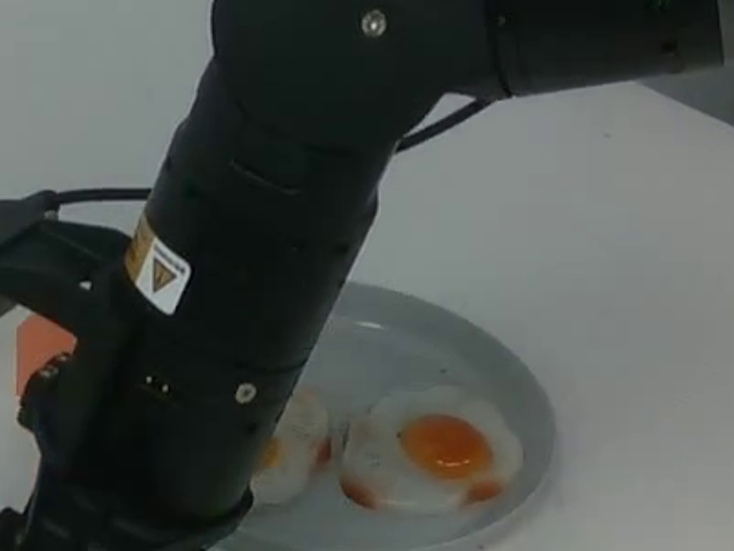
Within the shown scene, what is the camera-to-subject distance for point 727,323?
2.696 feet

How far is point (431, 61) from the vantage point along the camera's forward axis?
1.255 ft

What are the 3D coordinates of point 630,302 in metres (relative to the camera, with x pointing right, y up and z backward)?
(0.127, -0.014, -0.827)

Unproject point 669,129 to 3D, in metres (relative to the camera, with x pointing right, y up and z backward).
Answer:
(0.172, 0.084, -0.990)

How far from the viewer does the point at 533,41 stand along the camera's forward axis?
38.0 centimetres

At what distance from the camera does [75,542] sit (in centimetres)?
45.2

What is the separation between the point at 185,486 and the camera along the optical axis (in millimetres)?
458

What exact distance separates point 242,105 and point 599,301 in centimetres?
45.0

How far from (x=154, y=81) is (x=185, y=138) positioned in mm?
369

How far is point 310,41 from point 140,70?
15.76 inches

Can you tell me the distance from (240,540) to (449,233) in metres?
0.281

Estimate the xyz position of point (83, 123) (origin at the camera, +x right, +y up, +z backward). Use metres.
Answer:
(-0.131, 0.071, -0.759)

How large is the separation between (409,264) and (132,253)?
1.323 feet

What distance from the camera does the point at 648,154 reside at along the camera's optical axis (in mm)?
960

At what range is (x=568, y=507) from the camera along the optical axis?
0.687 m

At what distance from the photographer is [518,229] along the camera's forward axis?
87.3 cm

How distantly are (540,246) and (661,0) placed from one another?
0.493 m

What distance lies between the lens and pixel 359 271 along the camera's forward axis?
0.819m
